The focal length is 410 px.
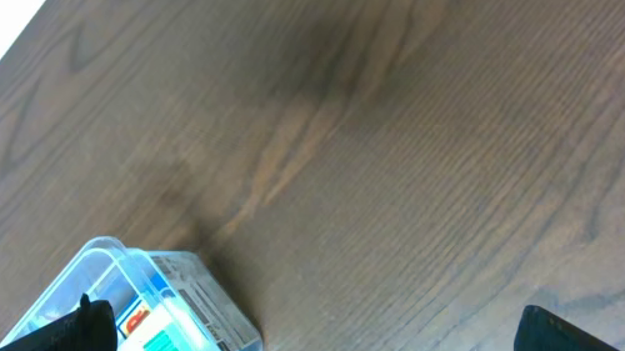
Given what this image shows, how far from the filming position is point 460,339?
27.2 cm

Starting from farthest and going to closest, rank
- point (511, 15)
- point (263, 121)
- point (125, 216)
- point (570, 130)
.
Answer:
point (125, 216) > point (263, 121) > point (511, 15) > point (570, 130)

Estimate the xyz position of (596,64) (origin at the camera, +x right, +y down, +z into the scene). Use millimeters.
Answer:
(189, -74, 268)

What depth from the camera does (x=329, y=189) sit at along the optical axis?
0.32 m

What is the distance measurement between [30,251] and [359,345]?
13.61 inches

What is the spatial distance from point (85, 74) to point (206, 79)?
146mm

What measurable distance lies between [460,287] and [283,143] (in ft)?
0.57

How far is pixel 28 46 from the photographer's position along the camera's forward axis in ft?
1.47

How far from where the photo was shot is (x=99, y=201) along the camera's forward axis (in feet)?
1.28

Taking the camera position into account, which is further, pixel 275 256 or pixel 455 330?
pixel 275 256

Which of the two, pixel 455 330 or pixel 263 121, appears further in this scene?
pixel 263 121

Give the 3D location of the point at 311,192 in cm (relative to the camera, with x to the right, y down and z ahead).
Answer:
(0.0, 1.4, 32.1)

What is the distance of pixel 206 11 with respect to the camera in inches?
14.84

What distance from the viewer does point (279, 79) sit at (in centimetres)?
34.3

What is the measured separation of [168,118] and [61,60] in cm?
15.7

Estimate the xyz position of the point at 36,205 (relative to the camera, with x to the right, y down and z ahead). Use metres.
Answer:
(-0.283, 0.031, 0.415)

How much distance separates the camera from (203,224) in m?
0.35

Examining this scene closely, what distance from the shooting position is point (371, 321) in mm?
293

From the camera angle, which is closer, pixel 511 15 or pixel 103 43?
pixel 511 15

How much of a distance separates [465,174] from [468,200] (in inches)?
0.73

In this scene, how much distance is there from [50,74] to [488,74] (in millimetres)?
428

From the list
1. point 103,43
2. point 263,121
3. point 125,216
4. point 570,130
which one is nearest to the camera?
point 570,130

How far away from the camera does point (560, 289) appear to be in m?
0.26
